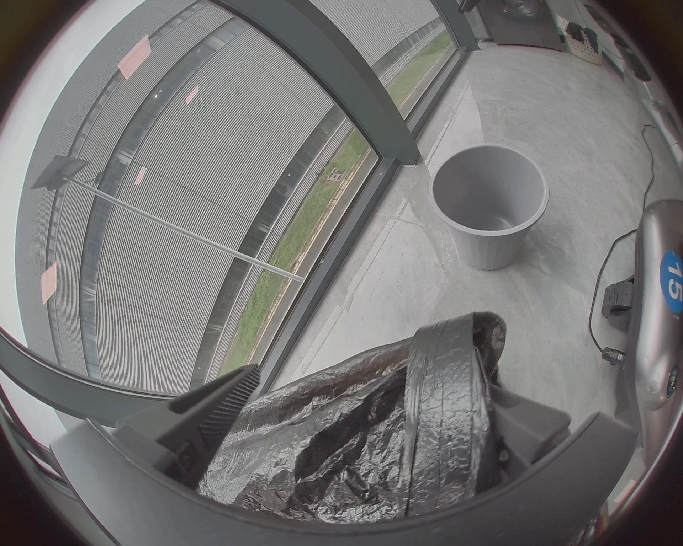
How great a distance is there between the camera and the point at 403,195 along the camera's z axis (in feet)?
2.20

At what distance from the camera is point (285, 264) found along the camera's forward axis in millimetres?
699

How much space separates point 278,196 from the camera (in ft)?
1.88

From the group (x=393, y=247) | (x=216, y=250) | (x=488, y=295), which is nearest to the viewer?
(x=488, y=295)

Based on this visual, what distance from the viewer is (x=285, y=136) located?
0.49 m

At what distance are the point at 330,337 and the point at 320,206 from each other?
50.3 cm

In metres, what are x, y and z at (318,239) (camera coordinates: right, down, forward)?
(-0.095, -0.146, 0.743)

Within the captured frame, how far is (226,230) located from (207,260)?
0.374ft

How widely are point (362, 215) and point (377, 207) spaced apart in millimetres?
78

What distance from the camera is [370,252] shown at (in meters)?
0.69

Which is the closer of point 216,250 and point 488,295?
point 488,295

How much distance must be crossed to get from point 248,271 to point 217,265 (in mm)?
111

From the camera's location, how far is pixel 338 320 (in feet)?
2.23

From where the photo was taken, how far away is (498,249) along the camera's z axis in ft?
0.93

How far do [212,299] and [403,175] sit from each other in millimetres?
889

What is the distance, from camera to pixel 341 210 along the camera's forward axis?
75.4 cm

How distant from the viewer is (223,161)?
1.379ft

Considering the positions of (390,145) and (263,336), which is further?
(263,336)

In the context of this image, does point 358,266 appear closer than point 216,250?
No

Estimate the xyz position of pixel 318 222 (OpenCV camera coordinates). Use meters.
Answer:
(-0.091, -0.209, 0.713)

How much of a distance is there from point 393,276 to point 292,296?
43.2cm

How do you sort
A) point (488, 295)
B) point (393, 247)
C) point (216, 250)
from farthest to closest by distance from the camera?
1. point (393, 247)
2. point (216, 250)
3. point (488, 295)

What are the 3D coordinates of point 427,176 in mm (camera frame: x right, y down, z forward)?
(333, -387, 631)
